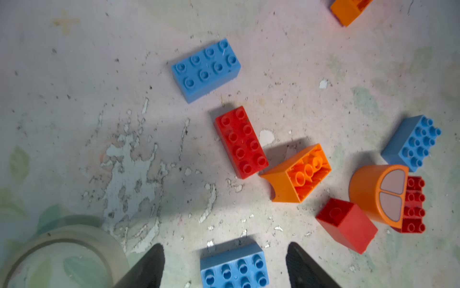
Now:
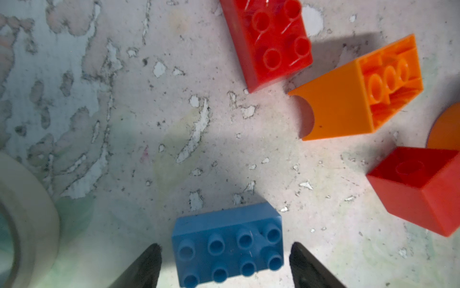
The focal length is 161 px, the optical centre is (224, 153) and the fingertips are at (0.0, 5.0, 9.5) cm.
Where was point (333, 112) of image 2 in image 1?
[282, 190]
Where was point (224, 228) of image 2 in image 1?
[230, 262]
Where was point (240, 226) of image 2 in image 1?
[240, 260]
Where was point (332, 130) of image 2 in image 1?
[284, 198]
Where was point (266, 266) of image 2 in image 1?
[257, 284]
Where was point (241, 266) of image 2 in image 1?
[243, 286]
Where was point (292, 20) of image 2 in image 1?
[254, 150]
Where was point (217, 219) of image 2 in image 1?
[225, 257]
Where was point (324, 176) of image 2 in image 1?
[289, 221]
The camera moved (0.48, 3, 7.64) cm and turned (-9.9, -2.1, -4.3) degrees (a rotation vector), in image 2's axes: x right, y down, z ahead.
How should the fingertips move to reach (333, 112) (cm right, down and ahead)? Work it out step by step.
In image 1: (282, 190)
Lens distortion: small, but non-square pixels can throw off triangulation
Depth by eye ≈ 8.3 cm
Right of the camera = (x - centre x) × depth / focal length = (333 - 224) × 8.3 / 161 = 5.6 cm
Down from the camera = (y - centre y) × depth / focal length = (112 - 153) × 8.3 / 161 = -2.1 cm
From the fingertips = (right, down, depth) - fingertips = (5.6, -2.1, 8.3) - (0.0, 5.0, 9.5) = (5.6, -7.1, -1.2) cm
Between the fingers? no
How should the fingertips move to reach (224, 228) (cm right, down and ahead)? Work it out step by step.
In image 1: (230, 262)
Lens distortion: small
With the camera's turn undone = (230, 262) rotated by (9.9, 2.1, 4.3) degrees = (229, 226)
Shift in x = 229 - 224 = 5 px, too small to triangulate
Depth by eye ≈ 8.7 cm
Right of the camera ≈ 0.0 cm
Down from the camera ≈ 3.7 cm
From the fingertips = (right, down, depth) - fingertips = (0.0, 3.7, 8.7) - (0.0, 5.0, 9.5) = (0.0, -1.3, -0.8) cm
Between the fingers? maybe
